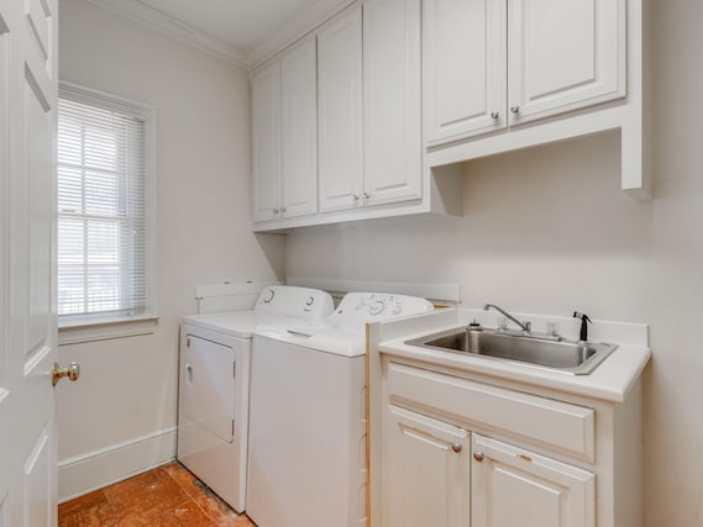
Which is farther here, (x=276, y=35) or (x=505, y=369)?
(x=276, y=35)

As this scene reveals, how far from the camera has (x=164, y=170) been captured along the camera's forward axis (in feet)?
7.71

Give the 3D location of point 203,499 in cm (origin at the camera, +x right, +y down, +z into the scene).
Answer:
(-78, 125, 200)

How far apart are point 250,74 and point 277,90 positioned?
41cm

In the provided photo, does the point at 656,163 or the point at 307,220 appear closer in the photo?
the point at 656,163

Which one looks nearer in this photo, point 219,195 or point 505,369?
point 505,369

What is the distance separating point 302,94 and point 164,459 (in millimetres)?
2409

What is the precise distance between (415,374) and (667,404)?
0.95m

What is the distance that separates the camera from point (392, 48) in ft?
5.97

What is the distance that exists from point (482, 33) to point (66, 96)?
207 centimetres

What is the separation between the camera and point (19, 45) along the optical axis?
750mm

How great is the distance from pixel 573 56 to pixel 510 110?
0.81 feet

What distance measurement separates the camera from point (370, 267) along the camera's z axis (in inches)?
94.1

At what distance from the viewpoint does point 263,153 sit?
2.64 metres

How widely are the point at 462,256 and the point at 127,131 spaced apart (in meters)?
2.05

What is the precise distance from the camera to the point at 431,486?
4.42 feet

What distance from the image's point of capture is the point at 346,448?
4.72 feet

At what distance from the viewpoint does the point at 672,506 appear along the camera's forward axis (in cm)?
138

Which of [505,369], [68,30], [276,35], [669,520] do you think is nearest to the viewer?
[505,369]

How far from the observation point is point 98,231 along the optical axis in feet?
6.97

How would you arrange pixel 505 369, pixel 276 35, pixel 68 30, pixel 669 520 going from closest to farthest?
pixel 505 369, pixel 669 520, pixel 68 30, pixel 276 35

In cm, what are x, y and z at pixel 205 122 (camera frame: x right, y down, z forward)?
(-98, -94, 254)

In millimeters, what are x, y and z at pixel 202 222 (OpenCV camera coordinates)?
(-994, -271, 2520)
